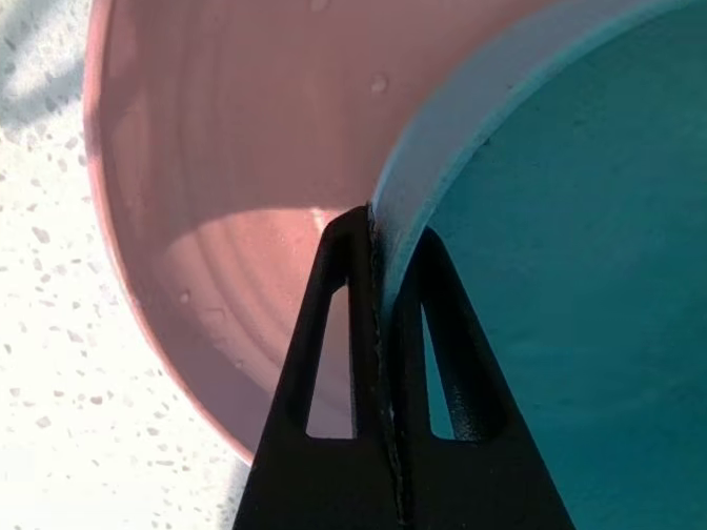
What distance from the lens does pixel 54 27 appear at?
142 millimetres

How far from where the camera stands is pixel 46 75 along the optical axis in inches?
5.76

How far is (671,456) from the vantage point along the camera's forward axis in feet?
0.524

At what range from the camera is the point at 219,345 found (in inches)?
6.38

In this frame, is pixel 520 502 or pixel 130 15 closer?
pixel 520 502

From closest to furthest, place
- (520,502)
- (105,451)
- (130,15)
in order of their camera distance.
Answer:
(520,502), (130,15), (105,451)

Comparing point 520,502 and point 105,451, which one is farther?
point 105,451

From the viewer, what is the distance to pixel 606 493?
0.512 ft

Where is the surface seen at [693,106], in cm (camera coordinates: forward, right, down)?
(15.0, 7.2, -3.3)

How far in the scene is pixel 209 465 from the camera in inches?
7.50

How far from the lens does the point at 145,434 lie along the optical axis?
18.4 cm

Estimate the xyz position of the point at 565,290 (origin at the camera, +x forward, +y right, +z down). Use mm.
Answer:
(168, 51, 6)

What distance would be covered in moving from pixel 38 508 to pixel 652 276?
0.177m

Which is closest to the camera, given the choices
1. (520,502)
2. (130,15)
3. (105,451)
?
(520,502)

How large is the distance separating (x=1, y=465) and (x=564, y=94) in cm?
17.3

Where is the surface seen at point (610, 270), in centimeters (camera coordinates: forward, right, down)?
(16.7, 6.1, 0.2)

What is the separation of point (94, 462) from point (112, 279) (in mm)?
57

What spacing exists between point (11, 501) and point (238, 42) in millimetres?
144

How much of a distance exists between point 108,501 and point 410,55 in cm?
14.7

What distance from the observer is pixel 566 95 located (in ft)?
0.477

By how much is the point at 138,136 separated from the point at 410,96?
2.38 inches

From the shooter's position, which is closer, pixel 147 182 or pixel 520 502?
pixel 520 502

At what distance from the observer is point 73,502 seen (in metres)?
0.192
